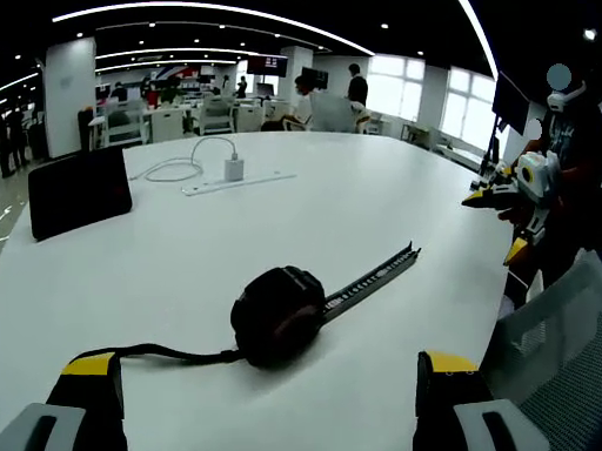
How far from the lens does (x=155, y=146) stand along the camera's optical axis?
84.8 cm

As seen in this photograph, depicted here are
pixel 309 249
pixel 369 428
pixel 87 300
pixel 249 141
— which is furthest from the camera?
pixel 249 141

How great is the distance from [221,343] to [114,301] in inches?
5.80

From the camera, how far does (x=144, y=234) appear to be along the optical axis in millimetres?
352

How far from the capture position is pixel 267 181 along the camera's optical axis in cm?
60.4

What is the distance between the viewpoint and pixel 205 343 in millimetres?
215

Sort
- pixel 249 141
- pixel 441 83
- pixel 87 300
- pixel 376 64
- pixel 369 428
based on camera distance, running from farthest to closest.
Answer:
pixel 376 64
pixel 441 83
pixel 249 141
pixel 87 300
pixel 369 428

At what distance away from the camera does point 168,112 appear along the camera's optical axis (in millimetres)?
2681

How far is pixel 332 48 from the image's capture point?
17.581 ft

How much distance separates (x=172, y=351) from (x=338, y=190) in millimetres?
516

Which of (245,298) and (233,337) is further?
(233,337)

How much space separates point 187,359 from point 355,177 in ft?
2.14

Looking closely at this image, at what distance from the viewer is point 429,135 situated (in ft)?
12.71

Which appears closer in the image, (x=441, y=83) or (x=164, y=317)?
(x=164, y=317)

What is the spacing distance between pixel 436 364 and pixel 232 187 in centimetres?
53.4

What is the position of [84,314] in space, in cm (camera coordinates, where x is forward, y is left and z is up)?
(19.8, 25.4, -10.3)

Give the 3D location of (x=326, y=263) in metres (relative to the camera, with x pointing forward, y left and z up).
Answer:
(0.355, -0.036, -0.055)

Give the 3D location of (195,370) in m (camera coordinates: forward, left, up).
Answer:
(0.187, 0.095, -0.134)

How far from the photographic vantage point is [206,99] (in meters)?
3.02

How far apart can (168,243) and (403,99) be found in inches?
241.85

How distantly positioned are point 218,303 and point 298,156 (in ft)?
2.21

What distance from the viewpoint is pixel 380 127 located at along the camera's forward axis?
503.7cm

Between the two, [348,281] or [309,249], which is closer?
[348,281]
